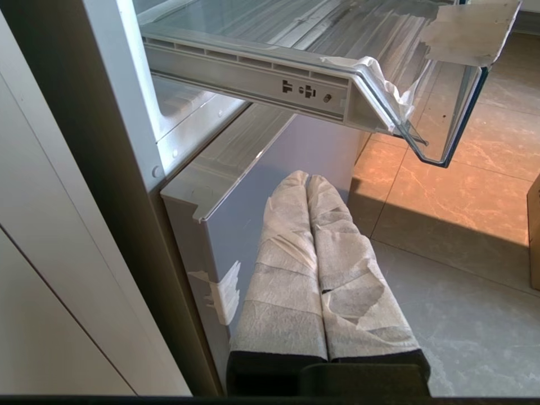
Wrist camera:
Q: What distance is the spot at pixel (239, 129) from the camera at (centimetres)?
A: 41.3 centimetres
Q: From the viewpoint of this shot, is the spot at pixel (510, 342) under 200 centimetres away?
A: yes
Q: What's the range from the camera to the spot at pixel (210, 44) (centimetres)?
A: 31.9 centimetres
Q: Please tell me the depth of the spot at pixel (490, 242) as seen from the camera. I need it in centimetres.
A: 128.2 centimetres
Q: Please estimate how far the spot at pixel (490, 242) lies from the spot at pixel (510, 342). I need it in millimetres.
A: 370 millimetres
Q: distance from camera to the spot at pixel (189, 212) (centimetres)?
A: 33.1 centimetres
